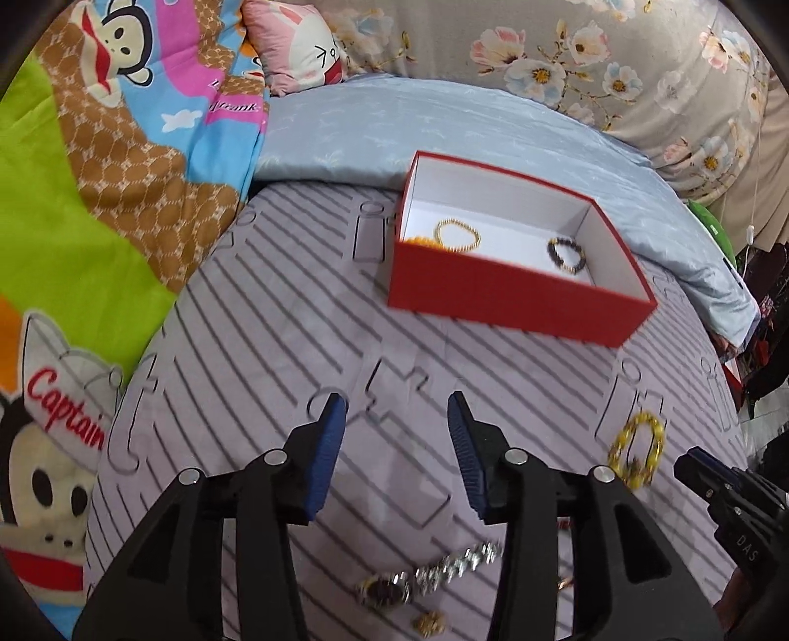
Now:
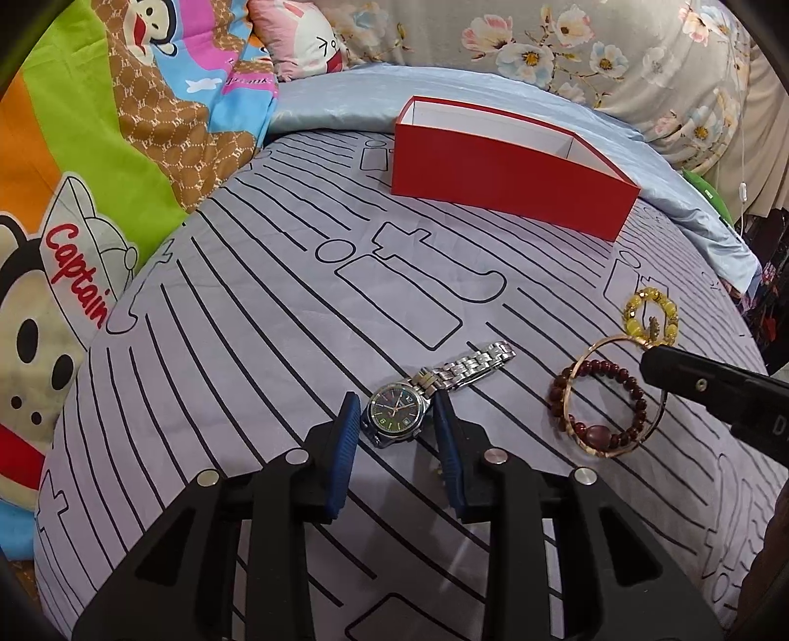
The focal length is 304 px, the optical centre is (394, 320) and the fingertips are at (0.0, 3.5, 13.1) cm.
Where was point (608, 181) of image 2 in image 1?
[625, 301]
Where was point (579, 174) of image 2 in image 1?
[596, 297]
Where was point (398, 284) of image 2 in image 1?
[392, 456]
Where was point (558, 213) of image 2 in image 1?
[566, 330]
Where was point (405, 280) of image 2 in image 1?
[398, 452]
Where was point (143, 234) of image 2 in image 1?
[123, 352]
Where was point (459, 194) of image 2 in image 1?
[461, 312]
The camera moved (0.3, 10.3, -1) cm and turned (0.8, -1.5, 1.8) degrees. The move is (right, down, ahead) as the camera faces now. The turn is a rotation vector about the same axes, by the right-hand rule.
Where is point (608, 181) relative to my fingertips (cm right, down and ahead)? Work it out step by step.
Same point in image 1: (625, 301)
Lens distortion: too large to triangulate
Depth ≈ 19.4 cm
Right of the camera ≈ 18.5 cm
Down from the camera ≈ -12.0 cm
Offset = (right, down, depth) - fingertips = (18.5, -12.0, 19.4) - (0.0, 3.5, 13.1) = (18.5, -15.5, 6.3) cm
Between the fingers? no
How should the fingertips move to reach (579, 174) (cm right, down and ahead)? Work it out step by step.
Same point in image 1: (596, 297)
Lens distortion: too large to triangulate
Depth ≈ 19.8 cm
Right of the camera ≈ 15.4 cm
Down from the camera ≈ -12.1 cm
Offset = (right, down, depth) - fingertips = (15.4, -12.1, 19.8) - (0.0, 3.5, 13.1) = (15.4, -15.6, 6.7) cm
Between the fingers? no
